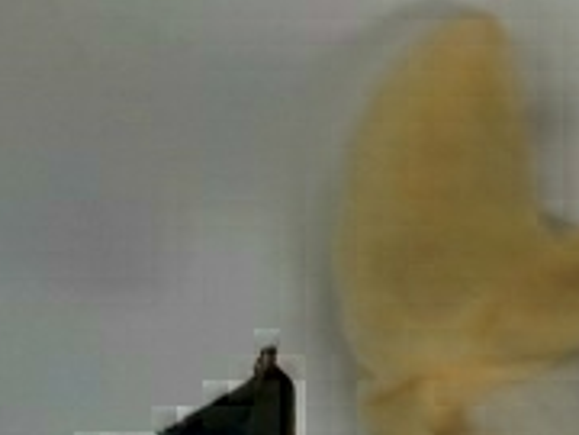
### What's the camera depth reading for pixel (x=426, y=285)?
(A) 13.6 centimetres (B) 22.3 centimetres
B

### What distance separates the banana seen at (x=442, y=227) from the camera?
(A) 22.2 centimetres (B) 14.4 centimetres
A

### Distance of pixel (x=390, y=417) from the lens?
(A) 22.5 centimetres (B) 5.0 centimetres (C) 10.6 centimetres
A

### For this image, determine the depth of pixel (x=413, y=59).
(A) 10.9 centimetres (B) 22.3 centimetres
B

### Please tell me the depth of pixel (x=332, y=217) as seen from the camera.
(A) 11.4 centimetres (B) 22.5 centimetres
B

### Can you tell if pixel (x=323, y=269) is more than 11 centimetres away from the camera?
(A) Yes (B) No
A

